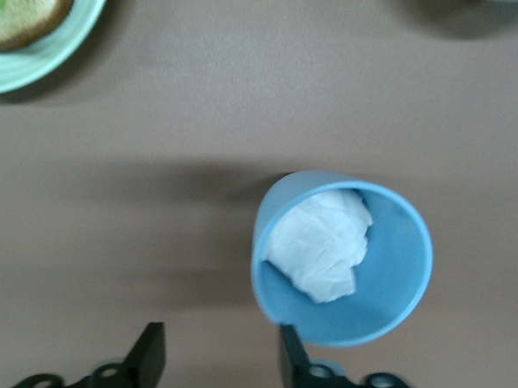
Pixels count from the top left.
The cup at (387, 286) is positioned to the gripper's right.
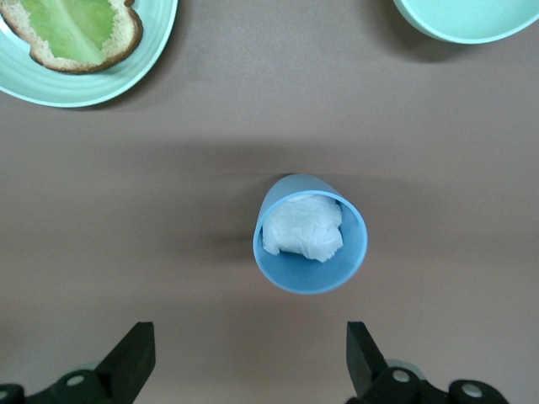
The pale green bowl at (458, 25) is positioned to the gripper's right.
